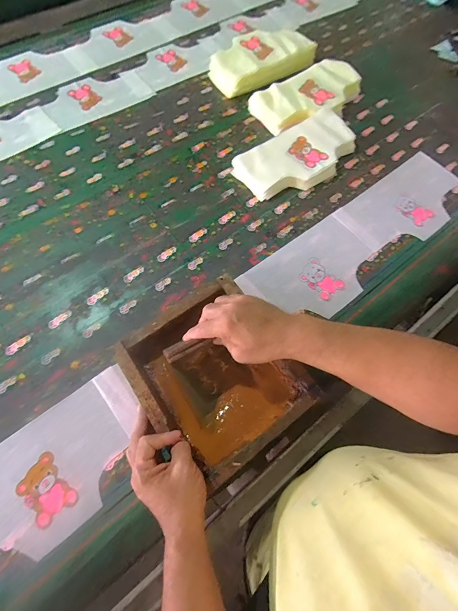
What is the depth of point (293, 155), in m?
0.69
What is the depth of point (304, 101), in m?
0.76
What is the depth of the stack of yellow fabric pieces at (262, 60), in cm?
83.3
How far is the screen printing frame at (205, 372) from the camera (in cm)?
49.8
